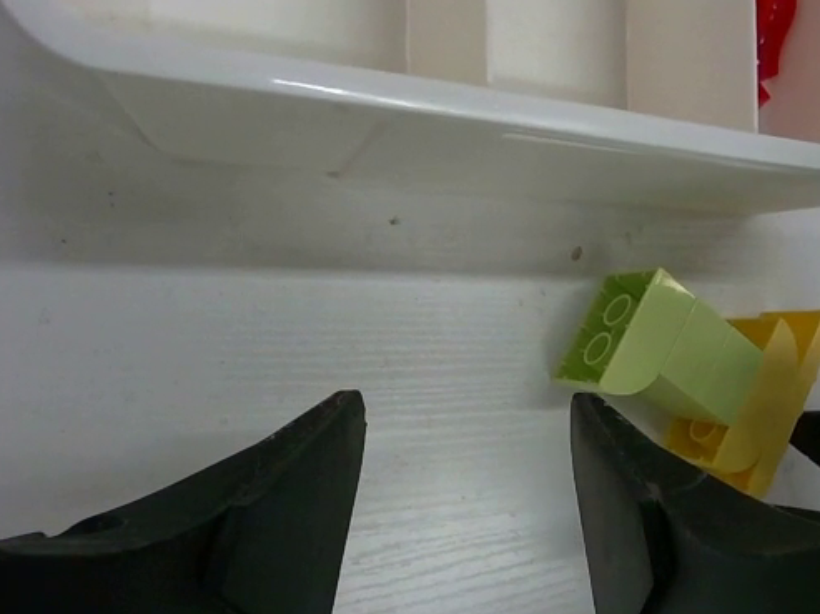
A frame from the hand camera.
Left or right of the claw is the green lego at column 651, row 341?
right
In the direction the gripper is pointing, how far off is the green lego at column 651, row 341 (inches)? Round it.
2
